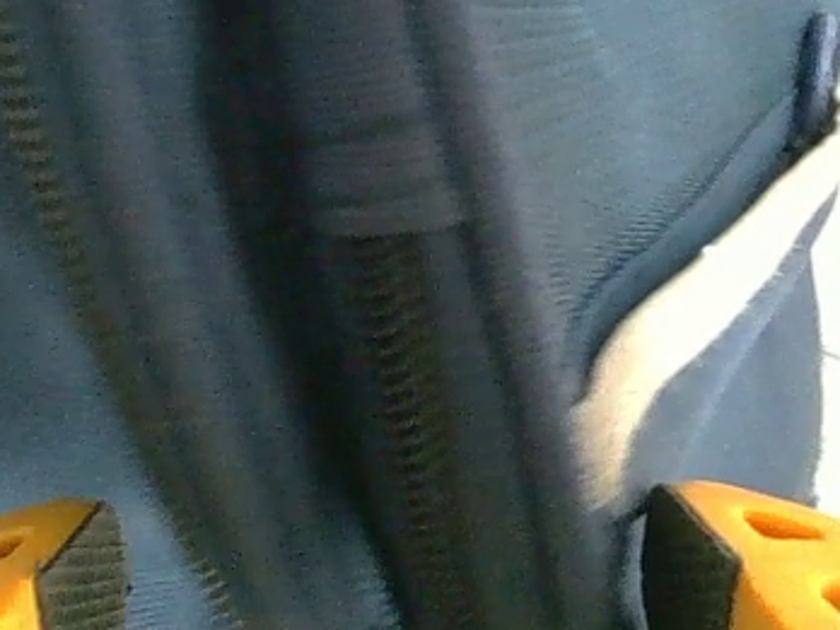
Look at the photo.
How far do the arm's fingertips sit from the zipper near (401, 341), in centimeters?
About 2.1 cm from the zipper near (401, 341).

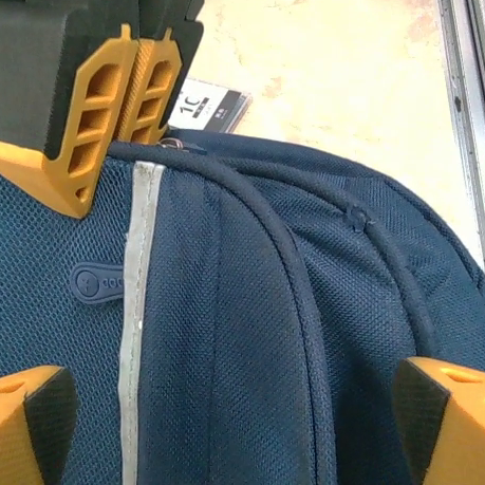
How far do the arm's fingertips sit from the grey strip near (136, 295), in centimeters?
About 4.2 cm from the grey strip near (136, 295).

